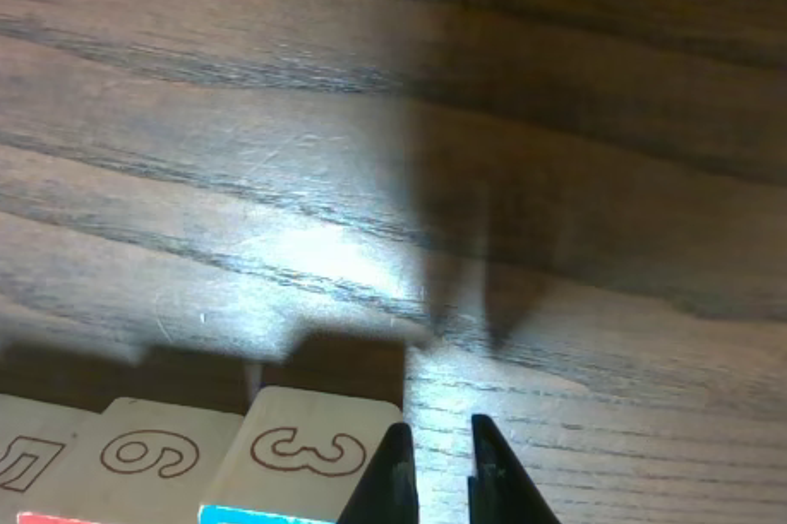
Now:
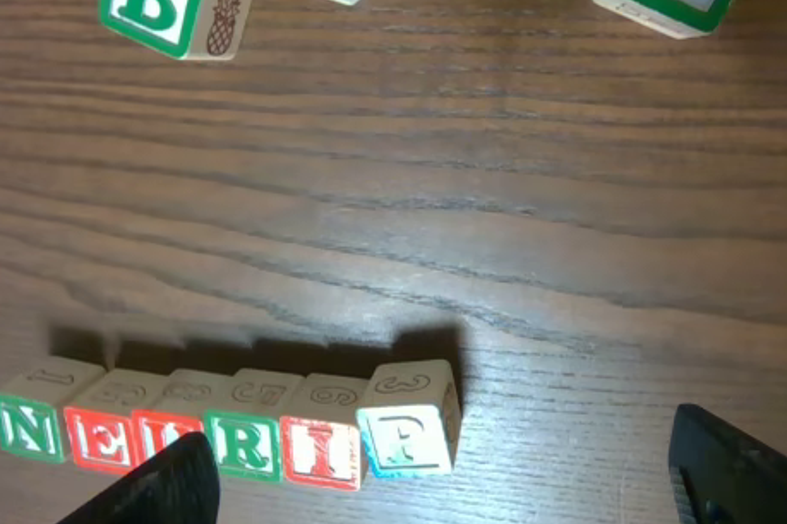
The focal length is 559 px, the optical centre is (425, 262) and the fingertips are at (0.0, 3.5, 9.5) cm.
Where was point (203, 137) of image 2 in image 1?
out of view
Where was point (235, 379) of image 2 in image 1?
out of view
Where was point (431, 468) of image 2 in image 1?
out of view
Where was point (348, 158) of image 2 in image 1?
out of view
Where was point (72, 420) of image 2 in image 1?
out of view
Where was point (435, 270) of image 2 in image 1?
[332, 224]
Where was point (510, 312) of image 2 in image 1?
[481, 318]
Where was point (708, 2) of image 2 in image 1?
out of view
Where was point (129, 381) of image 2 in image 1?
out of view
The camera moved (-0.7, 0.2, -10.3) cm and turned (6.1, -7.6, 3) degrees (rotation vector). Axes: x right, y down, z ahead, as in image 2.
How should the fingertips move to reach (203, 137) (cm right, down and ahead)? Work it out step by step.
Same point in image 1: out of view, so can't triangulate
Depth by eye ≈ 20.2 cm
Right of the camera = (x - centre x) * depth / focal length = (203 - 425) * 20.2 / 559 = -8.0 cm
Down from the camera = (y - centre y) * depth / focal length = (137 - 262) * 20.2 / 559 = -4.5 cm
Offset = (right, down, depth) - fingertips = (-8.0, -4.5, 20.2) - (0.0, 3.5, 9.5) = (-8.0, -8.0, 10.7) cm
Between the fingers? no
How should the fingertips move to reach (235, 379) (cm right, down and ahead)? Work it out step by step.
Same point in image 1: out of view, so can't triangulate
Depth by eye ≈ 22.7 cm
Right of the camera = (x - centre x) * depth / focal length = (235 - 425) * 22.7 / 559 = -7.7 cm
Down from the camera = (y - centre y) * depth / focal length = (379 - 262) * 22.7 / 559 = 4.8 cm
Offset = (right, down, depth) - fingertips = (-7.7, 4.8, 22.7) - (0.0, 3.5, 9.5) = (-7.7, 1.3, 13.2) cm
Between the fingers? no
